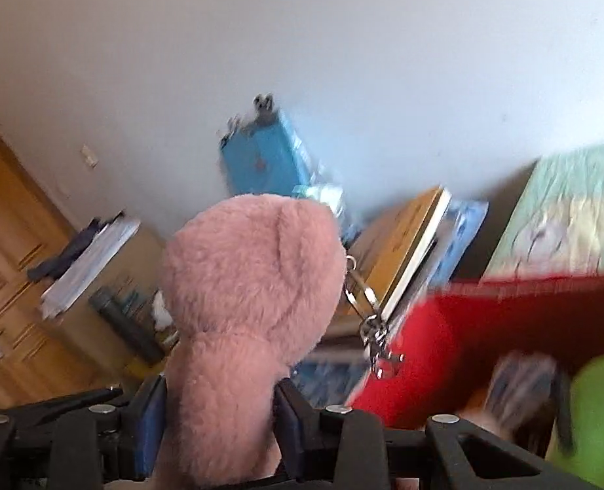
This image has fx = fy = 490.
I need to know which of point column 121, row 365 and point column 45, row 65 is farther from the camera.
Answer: Of point column 121, row 365 and point column 45, row 65, the one with the larger depth is point column 45, row 65.
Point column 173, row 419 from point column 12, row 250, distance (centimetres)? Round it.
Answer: The real-world distance between point column 173, row 419 and point column 12, row 250 is approximately 255 cm.
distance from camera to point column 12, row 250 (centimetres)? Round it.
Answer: In this image, the depth of point column 12, row 250 is roughly 223 cm.
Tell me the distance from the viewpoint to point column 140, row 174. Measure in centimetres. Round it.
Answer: The depth of point column 140, row 174 is 149 cm.
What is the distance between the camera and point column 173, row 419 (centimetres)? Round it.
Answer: From the viewpoint of this photo, point column 173, row 419 is 13 cm away.
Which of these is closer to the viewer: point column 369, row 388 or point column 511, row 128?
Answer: Point column 369, row 388 and point column 511, row 128 differ in depth, and the closer of them is point column 369, row 388.
